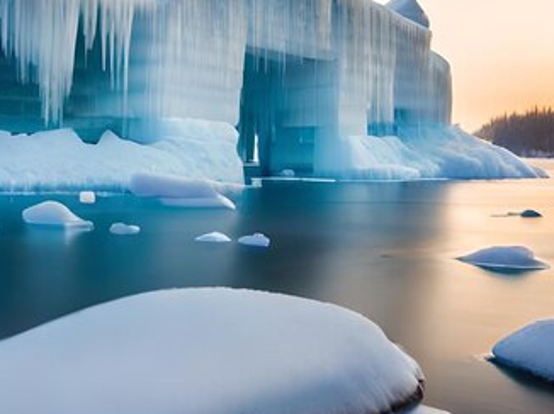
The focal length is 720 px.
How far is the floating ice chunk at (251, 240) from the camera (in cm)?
753.1
